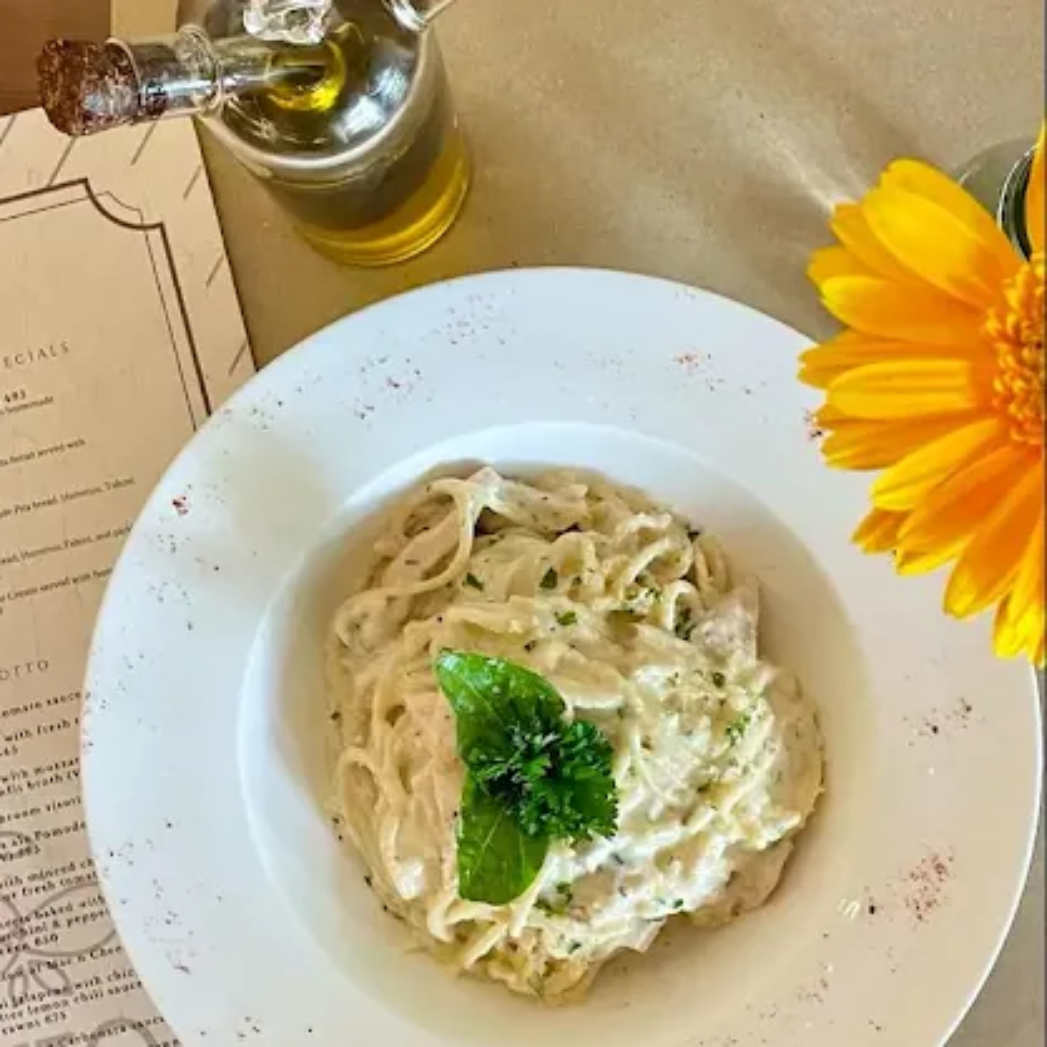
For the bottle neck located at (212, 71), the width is 2.3 centimeters.
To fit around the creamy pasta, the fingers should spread 14.4 centimeters.
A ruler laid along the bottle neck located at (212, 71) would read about 5.0 centimeters.
